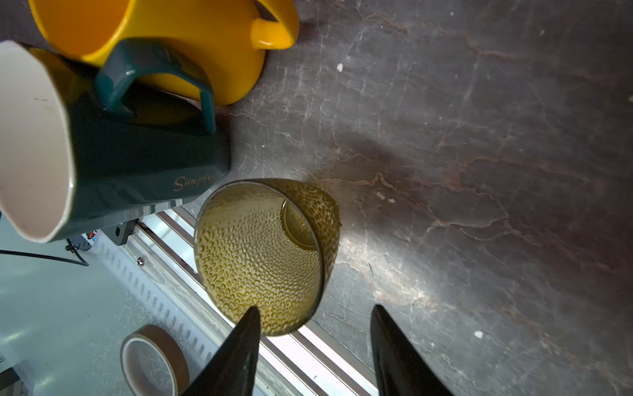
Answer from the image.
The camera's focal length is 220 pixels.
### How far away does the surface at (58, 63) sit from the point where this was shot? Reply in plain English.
As far as I can tell, the surface at (58, 63) is 9.5 cm from the camera.

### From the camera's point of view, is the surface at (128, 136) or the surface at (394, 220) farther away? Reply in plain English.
Of the surface at (394, 220) and the surface at (128, 136), the camera is farther from the surface at (394, 220).

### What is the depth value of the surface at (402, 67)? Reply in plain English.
From the viewpoint of this photo, the surface at (402, 67) is 14.5 cm away.

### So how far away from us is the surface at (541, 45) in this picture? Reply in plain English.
From where the picture was taken, the surface at (541, 45) is about 12.1 cm away.

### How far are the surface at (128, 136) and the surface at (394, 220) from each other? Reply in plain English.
The surface at (128, 136) and the surface at (394, 220) are 16.3 cm apart.

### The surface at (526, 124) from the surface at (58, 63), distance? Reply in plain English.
The Euclidean distance from the surface at (526, 124) to the surface at (58, 63) measures 23.5 cm.

